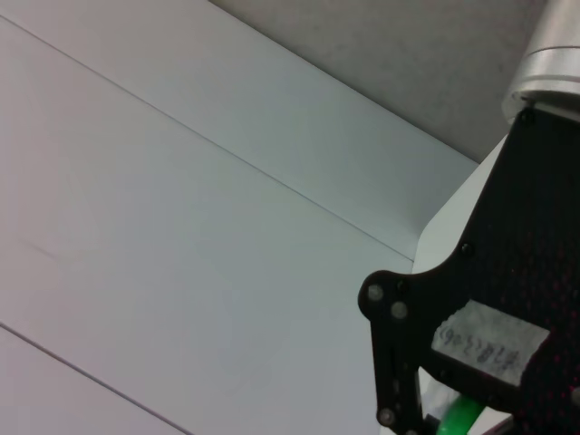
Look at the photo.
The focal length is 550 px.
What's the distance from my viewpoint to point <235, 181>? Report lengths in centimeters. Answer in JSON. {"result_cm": 66}
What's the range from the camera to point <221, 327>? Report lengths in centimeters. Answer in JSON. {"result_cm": 54}
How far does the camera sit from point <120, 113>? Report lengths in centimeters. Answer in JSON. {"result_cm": 65}
